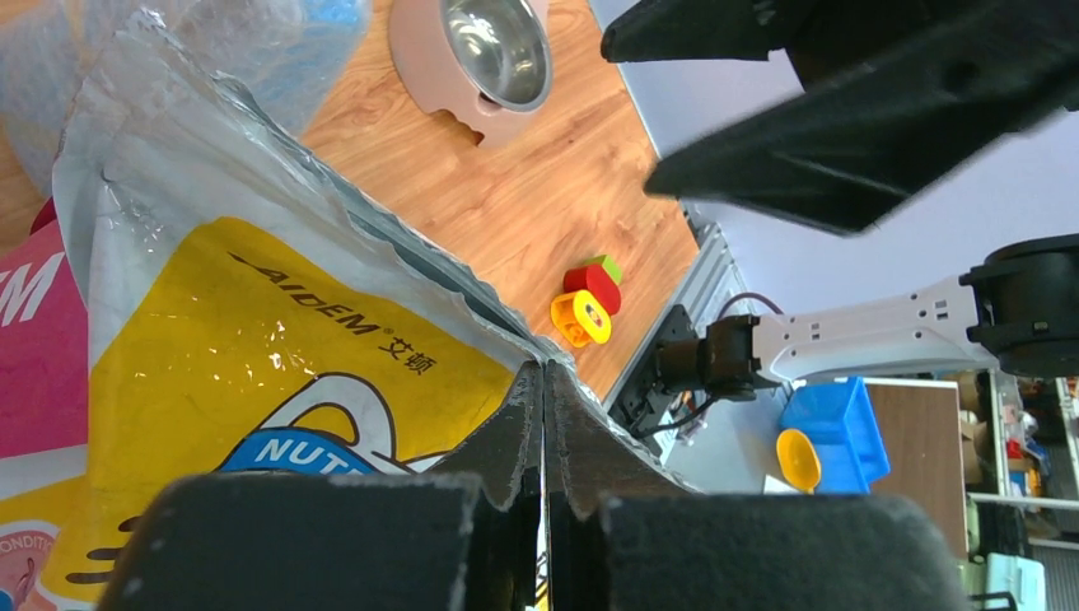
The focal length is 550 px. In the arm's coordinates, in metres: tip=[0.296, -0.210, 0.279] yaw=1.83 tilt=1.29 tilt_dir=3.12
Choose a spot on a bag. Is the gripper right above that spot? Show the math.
Bag: pixel (255, 331)
Where the gripper would land: (232, 424)
Gap right in the picture ≈ -0.061 m, after correcting for the viewing angle (in raw pixels, the point is right of the landing spot)
Gap up in the picture ≈ 0.008 m
Picture right, in the arm's axes = (cos(yaw), sin(yaw)) = (cos(1.83), sin(1.83)) = (-0.256, 0.967)
Picture up, in the arm's axes = (-sin(yaw), cos(yaw)) = (-0.967, -0.256)
Move = gap right × picture right + gap up × picture up = -0.061 × (-0.256, 0.967) + 0.008 × (-0.967, -0.256) = (0.008, -0.061) m
Target = tip + move = (0.296, -0.210) + (0.008, -0.061) = (0.304, -0.271) m
Distance to move = √(0.008² + (-0.061)²) = 0.062 m
Lined up (within 0.02 m)? 0.062 ≥ 0.02, so no
